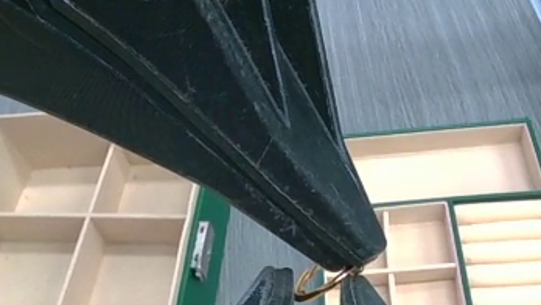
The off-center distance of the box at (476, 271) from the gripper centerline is 9.4 centimeters right.
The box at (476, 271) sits 36.9 centimeters from the camera.
